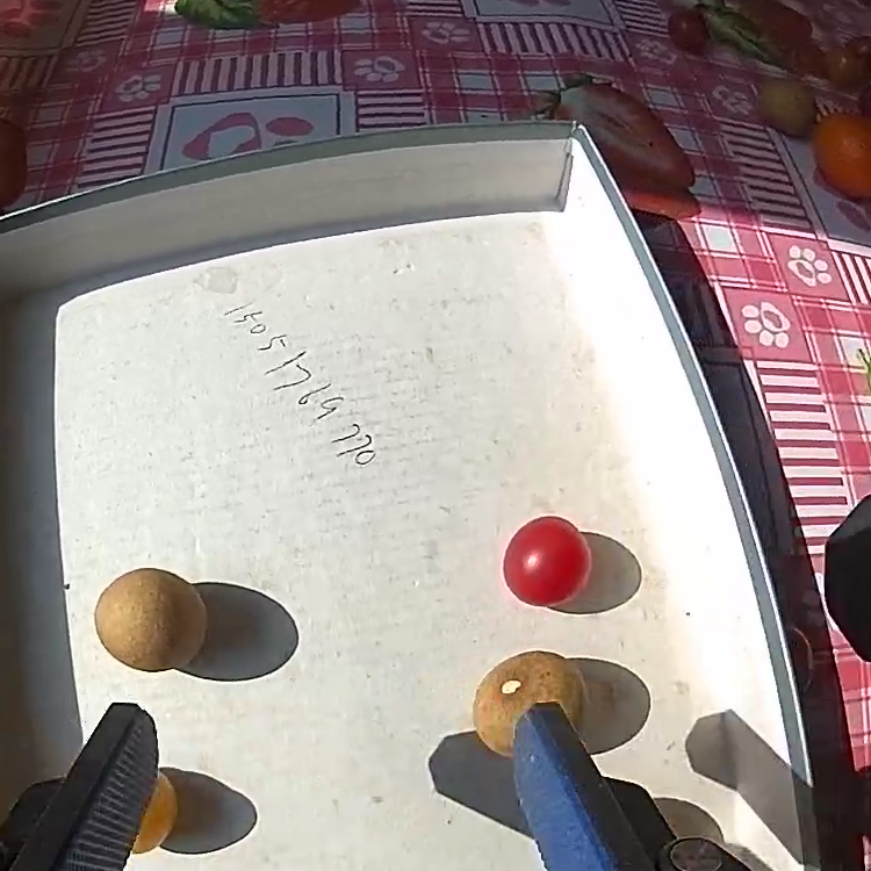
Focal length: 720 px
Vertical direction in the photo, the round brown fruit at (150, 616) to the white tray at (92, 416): up.
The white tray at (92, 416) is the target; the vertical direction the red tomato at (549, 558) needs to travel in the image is up.
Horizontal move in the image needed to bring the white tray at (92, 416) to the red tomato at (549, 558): right.
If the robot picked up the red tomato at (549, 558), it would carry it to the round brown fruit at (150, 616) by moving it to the left in the frame.
